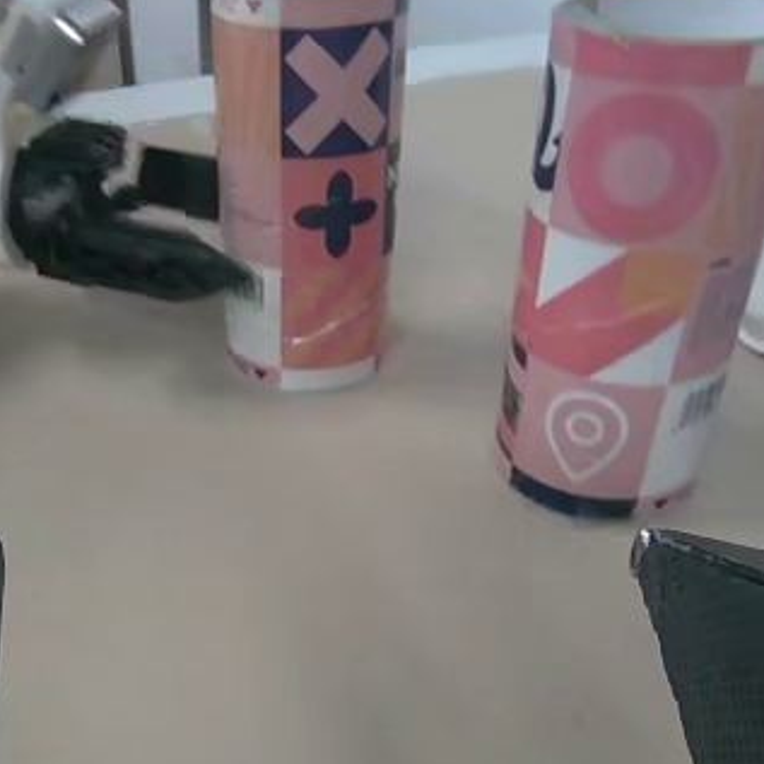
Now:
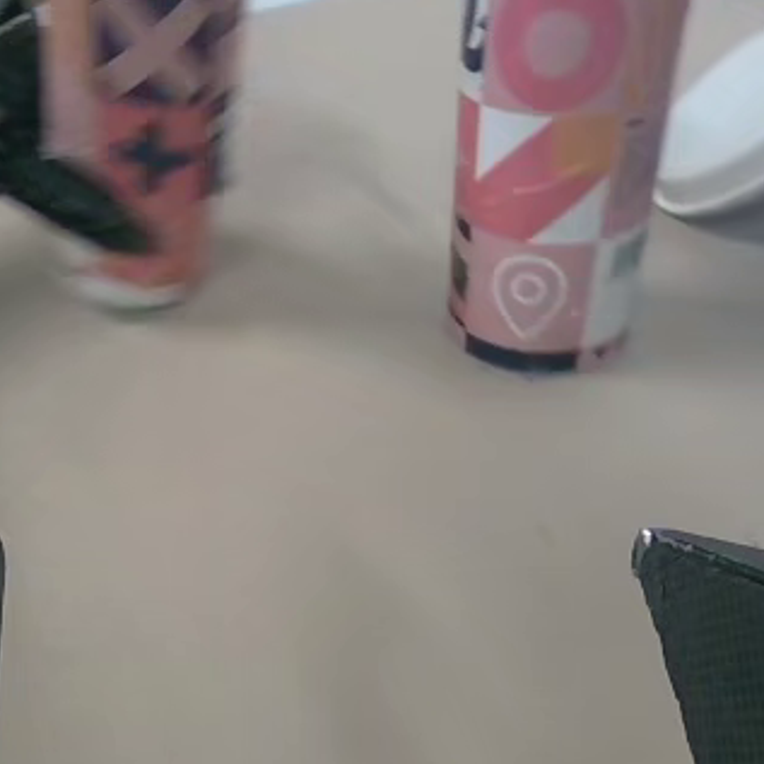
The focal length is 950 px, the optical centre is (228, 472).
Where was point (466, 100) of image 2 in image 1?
[533, 219]
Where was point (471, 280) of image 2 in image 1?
[522, 411]
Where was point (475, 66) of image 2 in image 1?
[546, 184]
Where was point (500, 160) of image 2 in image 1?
[564, 288]
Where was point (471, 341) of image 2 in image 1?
[516, 475]
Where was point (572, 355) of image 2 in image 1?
[628, 504]
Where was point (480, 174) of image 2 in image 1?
[542, 300]
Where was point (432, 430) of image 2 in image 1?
[462, 572]
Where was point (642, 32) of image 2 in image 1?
[735, 166]
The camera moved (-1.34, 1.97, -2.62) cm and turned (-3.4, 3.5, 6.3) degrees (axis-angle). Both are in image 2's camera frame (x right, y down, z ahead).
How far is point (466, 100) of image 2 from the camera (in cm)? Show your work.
Same point in image 1: (533, 219)
Lens distortion: small
Corrected for the turn = (533, 219) rotated by (3.4, -3.5, -6.3) degrees = (443, 133)
Parallax in y = 133 - 100 = 33 px
Pixels from centre = 133 - 472 = -339 px
Depth = (focal length × move down - pixels from centre × move ahead) / parallax = (950 × 1.97 - (-339) × (-2.62)) / 33 = (1871.5 - 888.18) / 33 = 983.32 / 33 = 29.8 cm
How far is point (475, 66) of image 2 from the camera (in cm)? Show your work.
Same point in image 1: (546, 184)
Lens distortion: small
Corrected for the turn = (546, 184) rotated by (3.4, -3.5, -6.3) degrees = (452, 97)
Parallax in y = 97 - 66 = 31 px
Pixels from centre = 97 - 472 = -375 px
Depth = (focal length × move down - pixels from centre × move ahead) / parallax = (950 × 1.97 - (-375) × (-2.62)) / 31 = (1871.5 - 982.5) / 31 = 889 / 31 = 28.7 cm
